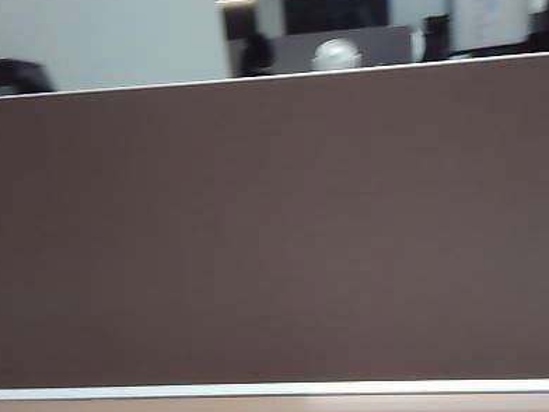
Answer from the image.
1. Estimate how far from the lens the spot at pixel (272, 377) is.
approx. 68.2 cm
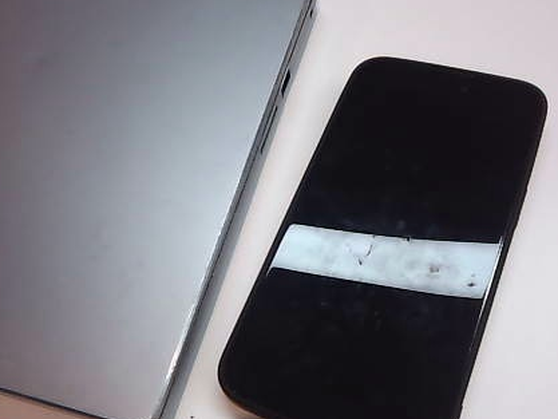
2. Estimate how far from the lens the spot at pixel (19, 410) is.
approx. 22.1 cm
